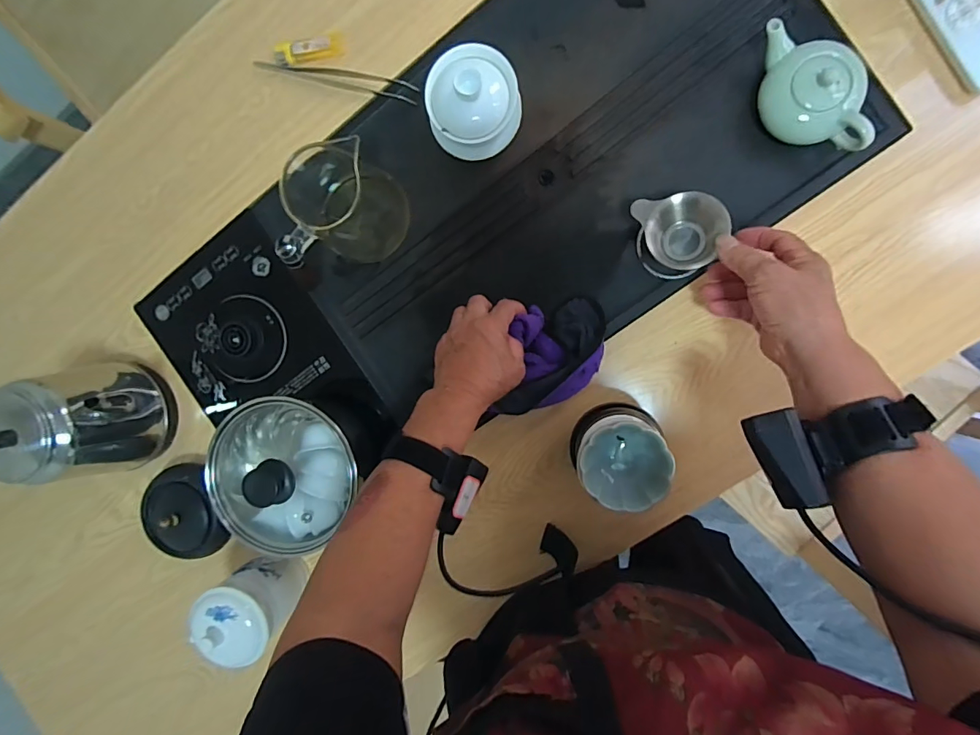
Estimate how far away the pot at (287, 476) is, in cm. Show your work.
Edges: (206, 460), (379, 460)
Actual size parallel to the image plane ≈ 18.8 cm
Size in pixels = 379 - 206 = 173 px
Focal length ≈ 450 px
Distance = focal length * actual size / size in pixels = 450 * 18.8 / 173 = 48.9 cm
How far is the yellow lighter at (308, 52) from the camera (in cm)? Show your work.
Edges: (274, 58), (342, 45)
Actual size parallel to the image plane ≈ 7.7 cm
Size in pixels = sqrt((342 - 274)^2 + (58 - 45)^2) = 69 px
Distance = focal length * actual size / size in pixels = 450 * 7.7 / 69 = 50.2 cm
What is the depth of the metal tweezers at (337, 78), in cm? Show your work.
Edges: (254, 61), (419, 103)
Actual size parallel to the image plane ≈ 18.9 cm
Size in pixels = sqrt((419 - 254)^2 + (103 - 61)^2) = 170 px
Distance = focal length * actual size / size in pixels = 450 * 18.9 / 170 = 50.0 cm
